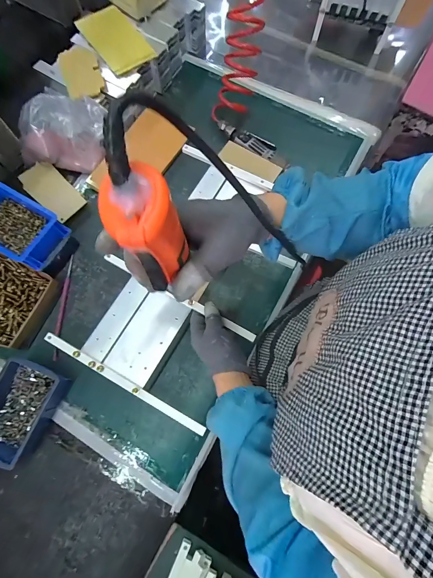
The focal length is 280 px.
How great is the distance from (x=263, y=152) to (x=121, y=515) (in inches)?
27.31

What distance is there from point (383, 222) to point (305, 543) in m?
0.322

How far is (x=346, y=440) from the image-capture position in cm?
18.1

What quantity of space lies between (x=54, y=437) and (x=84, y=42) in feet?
2.616

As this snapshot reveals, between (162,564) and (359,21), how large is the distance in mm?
1154

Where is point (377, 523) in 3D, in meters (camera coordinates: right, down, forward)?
(0.086, 0.125, 0.148)

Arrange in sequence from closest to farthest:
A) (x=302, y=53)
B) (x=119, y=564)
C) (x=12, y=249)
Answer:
(x=119, y=564)
(x=12, y=249)
(x=302, y=53)

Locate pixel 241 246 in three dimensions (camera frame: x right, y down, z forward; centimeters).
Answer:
(2.3, -3.9, 25.5)

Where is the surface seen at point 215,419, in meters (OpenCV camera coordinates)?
(-0.001, 0.160, 0.341)

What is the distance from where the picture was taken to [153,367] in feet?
1.452

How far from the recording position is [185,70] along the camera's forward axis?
27.29 inches

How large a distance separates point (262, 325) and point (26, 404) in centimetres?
42.5

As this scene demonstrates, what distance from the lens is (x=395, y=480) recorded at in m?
0.152

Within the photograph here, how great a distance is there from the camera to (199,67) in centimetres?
70.1

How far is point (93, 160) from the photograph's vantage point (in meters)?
0.610

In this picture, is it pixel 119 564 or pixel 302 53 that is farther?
pixel 302 53

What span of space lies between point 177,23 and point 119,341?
0.726 meters

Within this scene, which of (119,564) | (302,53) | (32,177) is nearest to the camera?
(119,564)

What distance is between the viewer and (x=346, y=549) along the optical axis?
7.09 inches

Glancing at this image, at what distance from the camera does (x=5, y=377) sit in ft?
1.518

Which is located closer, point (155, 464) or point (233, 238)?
point (233, 238)

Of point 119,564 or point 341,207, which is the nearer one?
point 341,207

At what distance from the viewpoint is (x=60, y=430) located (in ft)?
1.542
